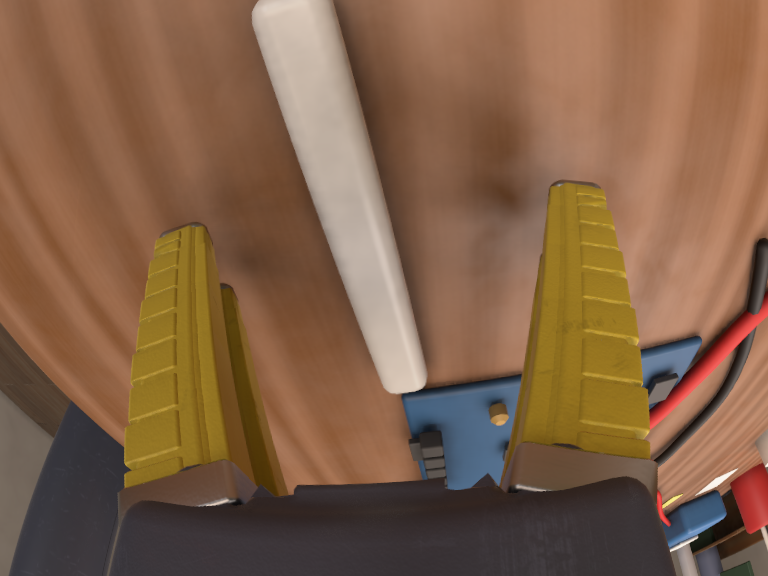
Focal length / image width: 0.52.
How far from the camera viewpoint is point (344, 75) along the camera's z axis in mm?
110

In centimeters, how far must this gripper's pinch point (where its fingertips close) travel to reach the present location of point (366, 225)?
0.9

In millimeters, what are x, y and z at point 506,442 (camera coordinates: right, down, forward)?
(95, 120, 282)

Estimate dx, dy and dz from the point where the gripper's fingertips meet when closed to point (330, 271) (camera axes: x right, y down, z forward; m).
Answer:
(-0.023, 0.008, 0.033)

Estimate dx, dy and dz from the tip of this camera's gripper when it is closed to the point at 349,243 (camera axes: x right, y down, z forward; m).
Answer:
(-0.011, -0.001, 0.002)

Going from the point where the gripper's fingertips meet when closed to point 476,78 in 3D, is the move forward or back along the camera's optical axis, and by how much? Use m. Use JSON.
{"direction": "back", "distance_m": 0.023}

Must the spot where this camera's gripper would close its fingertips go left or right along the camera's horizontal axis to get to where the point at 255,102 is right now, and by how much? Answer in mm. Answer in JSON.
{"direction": "left", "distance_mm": 45}

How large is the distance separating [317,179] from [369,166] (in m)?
0.018

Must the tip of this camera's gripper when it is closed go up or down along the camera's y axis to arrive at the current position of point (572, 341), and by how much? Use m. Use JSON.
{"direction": "down", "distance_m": 0.027}

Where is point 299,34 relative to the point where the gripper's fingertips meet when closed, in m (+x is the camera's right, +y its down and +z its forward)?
(-0.023, -0.058, -0.048)

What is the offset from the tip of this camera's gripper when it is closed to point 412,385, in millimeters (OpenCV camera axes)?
(17, 68, 62)

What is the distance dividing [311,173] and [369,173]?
2.0 centimetres

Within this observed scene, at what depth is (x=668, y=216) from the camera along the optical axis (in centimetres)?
15.9

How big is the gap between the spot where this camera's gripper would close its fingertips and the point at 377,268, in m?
0.013

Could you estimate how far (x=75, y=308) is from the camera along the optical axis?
0.192m

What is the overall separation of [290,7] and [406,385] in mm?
181

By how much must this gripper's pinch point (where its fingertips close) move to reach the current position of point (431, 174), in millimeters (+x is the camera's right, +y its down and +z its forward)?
(20, -28, 3)

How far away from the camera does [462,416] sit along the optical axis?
0.251 m

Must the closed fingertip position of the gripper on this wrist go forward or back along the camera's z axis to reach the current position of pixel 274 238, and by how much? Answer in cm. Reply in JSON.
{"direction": "forward", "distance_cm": 2.0}

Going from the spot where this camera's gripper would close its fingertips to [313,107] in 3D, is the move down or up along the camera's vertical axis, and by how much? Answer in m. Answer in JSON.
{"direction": "up", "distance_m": 0.040}
